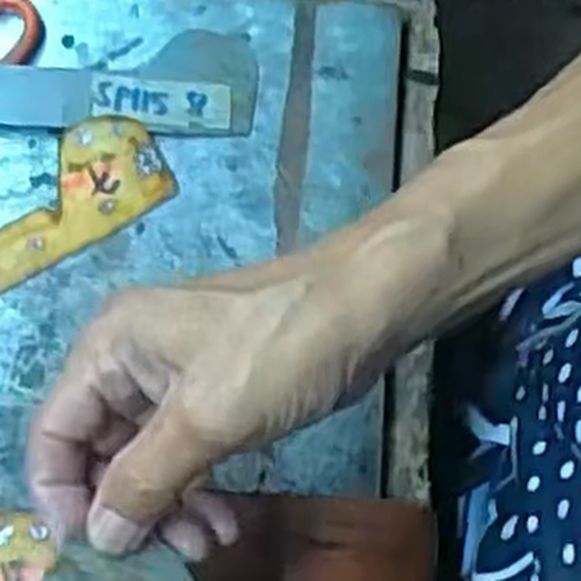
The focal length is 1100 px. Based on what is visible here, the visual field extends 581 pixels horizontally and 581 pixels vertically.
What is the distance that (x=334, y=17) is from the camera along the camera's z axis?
0.55 metres

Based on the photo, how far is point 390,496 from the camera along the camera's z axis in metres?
0.46

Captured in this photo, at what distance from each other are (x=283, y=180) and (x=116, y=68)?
0.326 ft

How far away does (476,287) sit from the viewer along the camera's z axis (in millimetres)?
360

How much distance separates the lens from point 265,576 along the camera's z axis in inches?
17.02

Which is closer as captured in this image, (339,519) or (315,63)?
(339,519)

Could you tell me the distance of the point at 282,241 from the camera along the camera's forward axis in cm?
50.1

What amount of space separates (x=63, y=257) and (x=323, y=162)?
129mm

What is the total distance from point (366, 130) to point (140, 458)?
0.797 ft

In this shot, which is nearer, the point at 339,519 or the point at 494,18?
the point at 339,519

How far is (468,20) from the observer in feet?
5.79

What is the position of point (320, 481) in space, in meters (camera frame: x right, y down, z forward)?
(0.012, 0.079, 0.458)

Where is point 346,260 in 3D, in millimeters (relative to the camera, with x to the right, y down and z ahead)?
(17, -9, 342)

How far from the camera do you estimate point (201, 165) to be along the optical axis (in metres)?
0.51

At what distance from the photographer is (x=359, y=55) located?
541 millimetres

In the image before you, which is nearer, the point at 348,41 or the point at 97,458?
the point at 97,458

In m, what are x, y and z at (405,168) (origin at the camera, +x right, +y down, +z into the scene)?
(0.055, -0.058, 0.531)

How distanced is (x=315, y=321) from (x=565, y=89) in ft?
0.38

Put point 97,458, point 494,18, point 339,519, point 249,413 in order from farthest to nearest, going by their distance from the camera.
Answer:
point 494,18 → point 339,519 → point 97,458 → point 249,413

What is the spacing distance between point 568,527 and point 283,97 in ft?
0.86

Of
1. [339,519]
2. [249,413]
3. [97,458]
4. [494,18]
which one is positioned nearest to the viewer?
[249,413]

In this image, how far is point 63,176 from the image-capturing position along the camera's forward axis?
499 millimetres

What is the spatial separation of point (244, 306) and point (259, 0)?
0.842 feet
